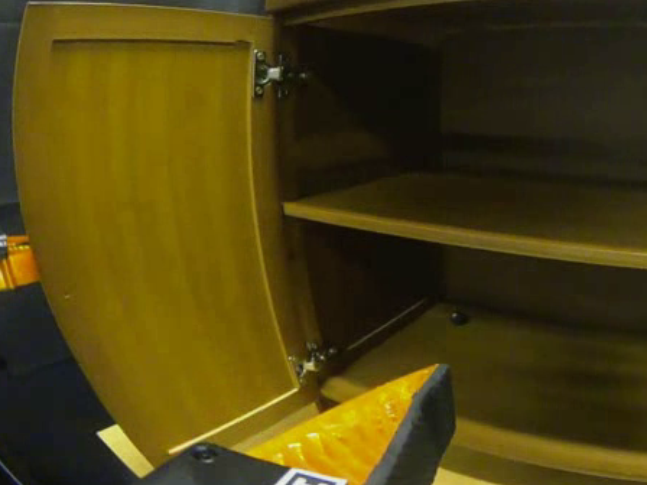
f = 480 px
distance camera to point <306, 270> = 22.5 inches
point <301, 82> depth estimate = 19.9 inches
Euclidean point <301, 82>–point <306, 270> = 9.6 inches
